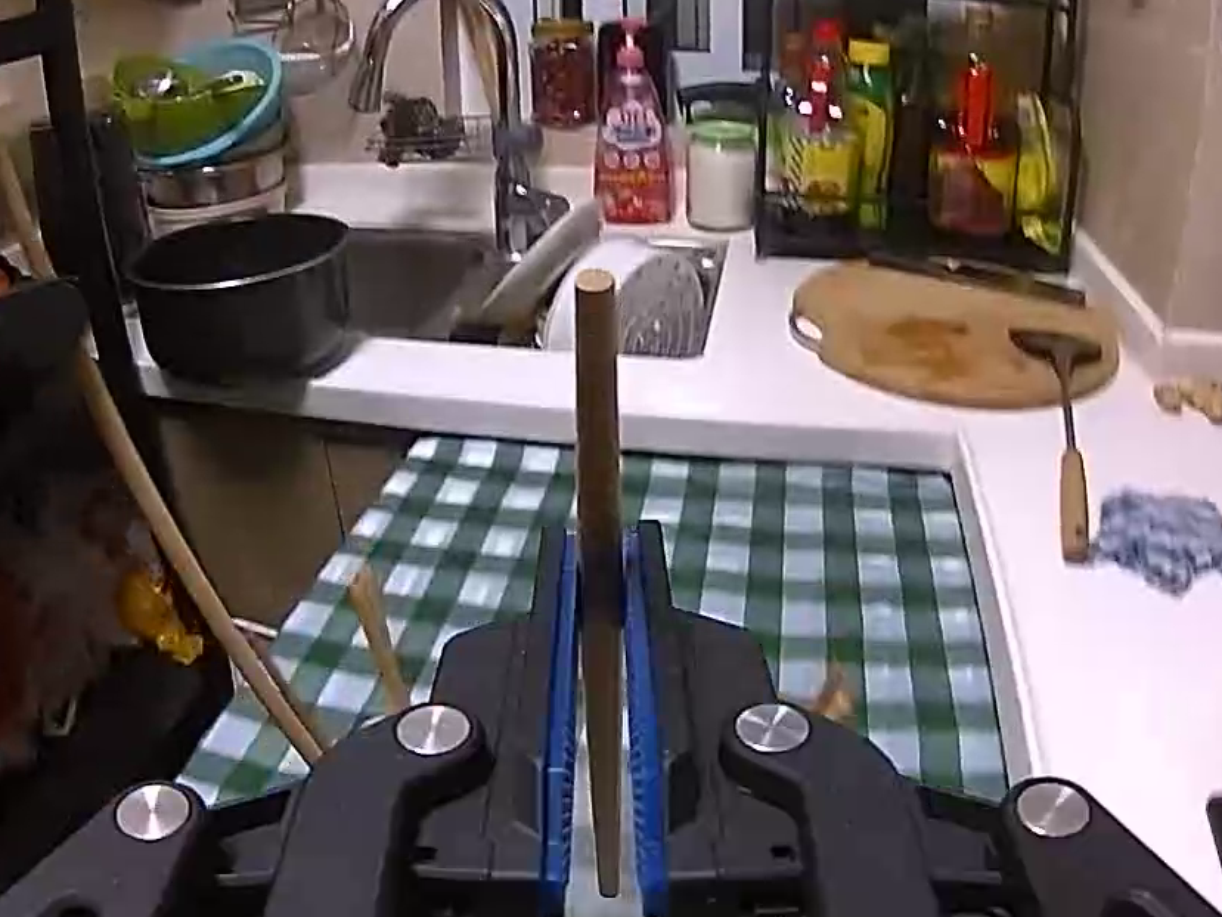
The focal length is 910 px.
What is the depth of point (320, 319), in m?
0.82
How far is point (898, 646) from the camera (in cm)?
56.5
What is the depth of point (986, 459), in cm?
67.6
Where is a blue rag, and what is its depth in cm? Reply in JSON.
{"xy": [1168, 538], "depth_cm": 52.2}
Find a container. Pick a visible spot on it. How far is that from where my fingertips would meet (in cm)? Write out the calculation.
Where the fingertips would meet: pixel (604, 585), depth ≈ 12.9 cm
Container: pixel (561, 45), depth ≈ 124.2 cm
Ahead = object depth - fingertip depth = 124.2 - 12.9 = 111.3 cm
Right of the fingertips ≈ -5.1 cm
Down from the fingertips ≈ -44.7 cm
Total distance = √(ahead² + right² + down²) = √(111.3² + (-5.1)² + (-44.7)²) = 120.0 cm
